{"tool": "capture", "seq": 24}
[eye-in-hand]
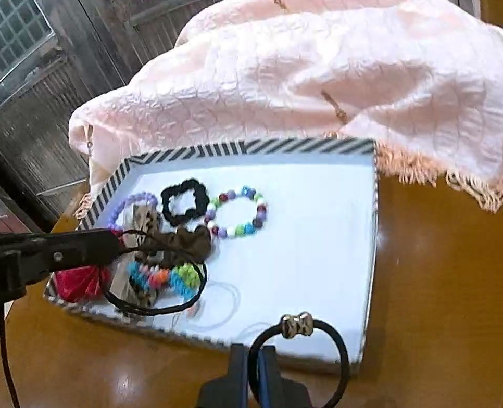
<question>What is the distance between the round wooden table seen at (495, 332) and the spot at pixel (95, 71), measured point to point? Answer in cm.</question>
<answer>93.3 cm.</answer>
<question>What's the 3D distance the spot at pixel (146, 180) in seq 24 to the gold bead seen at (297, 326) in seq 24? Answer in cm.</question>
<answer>36.7 cm.</answer>
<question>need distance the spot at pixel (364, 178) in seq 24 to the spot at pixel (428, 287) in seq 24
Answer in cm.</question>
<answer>13.5 cm.</answer>
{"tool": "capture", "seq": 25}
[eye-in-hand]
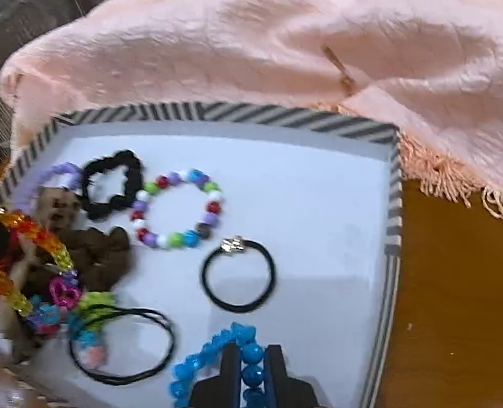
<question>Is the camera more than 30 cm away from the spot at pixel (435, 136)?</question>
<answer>No.</answer>
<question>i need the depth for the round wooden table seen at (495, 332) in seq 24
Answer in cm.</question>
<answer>17.7 cm.</answer>
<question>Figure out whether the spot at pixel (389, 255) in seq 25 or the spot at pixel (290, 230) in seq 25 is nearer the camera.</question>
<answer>The spot at pixel (389, 255) in seq 25.</answer>
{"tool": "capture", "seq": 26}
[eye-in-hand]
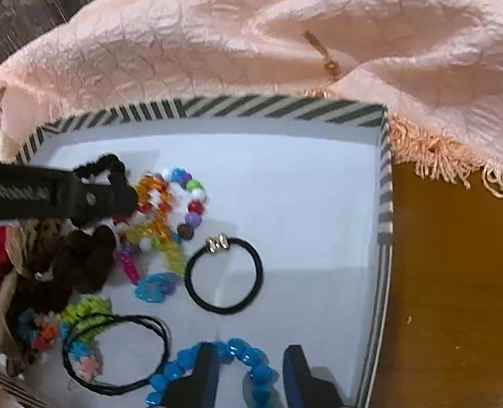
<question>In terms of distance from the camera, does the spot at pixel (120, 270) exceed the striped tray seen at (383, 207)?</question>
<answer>Yes.</answer>
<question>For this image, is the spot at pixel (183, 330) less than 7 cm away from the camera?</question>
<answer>No.</answer>
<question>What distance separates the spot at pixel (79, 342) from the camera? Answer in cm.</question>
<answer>15.2 cm.</answer>
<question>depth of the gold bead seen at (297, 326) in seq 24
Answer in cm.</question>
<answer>12.1 cm.</answer>
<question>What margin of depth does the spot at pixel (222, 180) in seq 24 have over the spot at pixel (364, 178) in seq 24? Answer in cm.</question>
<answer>6.2 cm.</answer>
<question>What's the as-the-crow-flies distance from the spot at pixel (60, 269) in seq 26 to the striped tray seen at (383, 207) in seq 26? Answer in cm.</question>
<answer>19.3 cm.</answer>
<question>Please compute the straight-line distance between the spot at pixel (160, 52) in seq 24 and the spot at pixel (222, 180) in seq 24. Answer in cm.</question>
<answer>48.6 cm.</answer>
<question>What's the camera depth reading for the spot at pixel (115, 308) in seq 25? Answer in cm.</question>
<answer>17.1 cm.</answer>
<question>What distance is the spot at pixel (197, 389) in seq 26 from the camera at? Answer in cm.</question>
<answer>8.2 cm.</answer>
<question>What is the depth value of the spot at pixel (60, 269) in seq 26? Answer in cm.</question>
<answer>17.5 cm.</answer>
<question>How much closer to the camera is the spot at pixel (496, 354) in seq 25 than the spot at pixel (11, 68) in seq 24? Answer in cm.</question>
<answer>59.7 cm.</answer>
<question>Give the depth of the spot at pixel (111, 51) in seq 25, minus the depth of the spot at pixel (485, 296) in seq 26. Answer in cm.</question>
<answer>13.3 cm.</answer>
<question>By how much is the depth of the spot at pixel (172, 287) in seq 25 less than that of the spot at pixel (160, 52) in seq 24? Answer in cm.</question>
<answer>49.6 cm.</answer>
